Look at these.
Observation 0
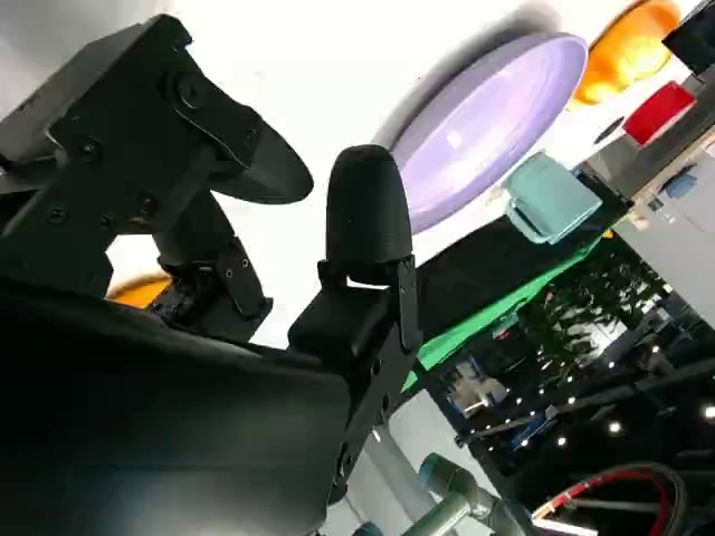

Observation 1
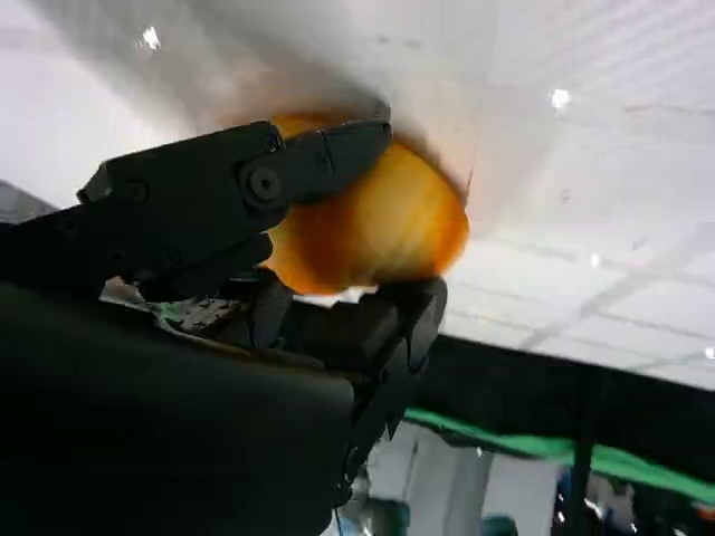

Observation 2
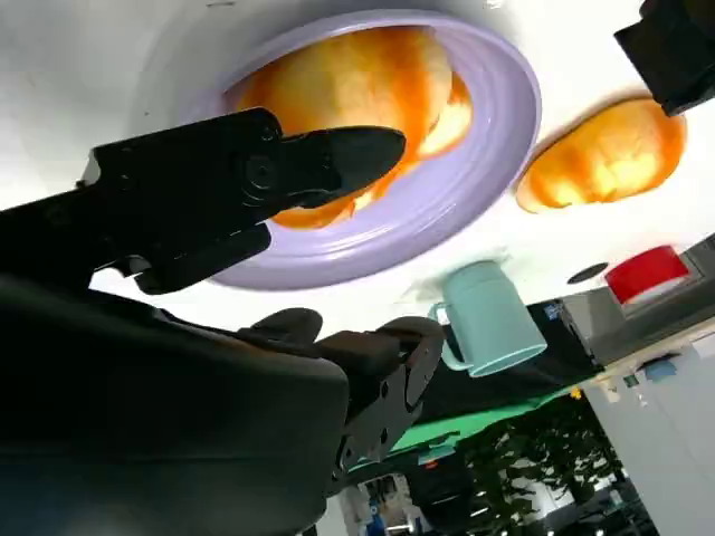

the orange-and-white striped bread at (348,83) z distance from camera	0.148 m
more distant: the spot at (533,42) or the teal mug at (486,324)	the teal mug at (486,324)
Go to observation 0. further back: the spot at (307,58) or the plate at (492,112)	the plate at (492,112)
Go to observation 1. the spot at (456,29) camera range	0.095 m
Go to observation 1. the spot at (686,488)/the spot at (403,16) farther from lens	the spot at (686,488)
